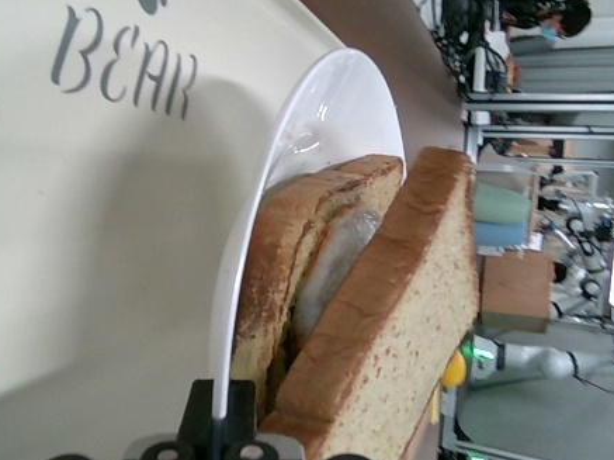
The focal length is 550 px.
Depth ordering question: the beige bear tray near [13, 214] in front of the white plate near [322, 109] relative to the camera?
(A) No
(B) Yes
B
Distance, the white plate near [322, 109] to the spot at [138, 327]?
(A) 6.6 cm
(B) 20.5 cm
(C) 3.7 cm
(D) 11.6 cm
D
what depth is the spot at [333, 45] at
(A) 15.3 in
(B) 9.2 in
A
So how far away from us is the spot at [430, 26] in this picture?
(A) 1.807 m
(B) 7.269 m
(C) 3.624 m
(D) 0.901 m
D
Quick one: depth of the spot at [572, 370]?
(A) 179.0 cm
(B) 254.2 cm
B
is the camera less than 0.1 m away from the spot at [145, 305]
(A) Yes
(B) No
B
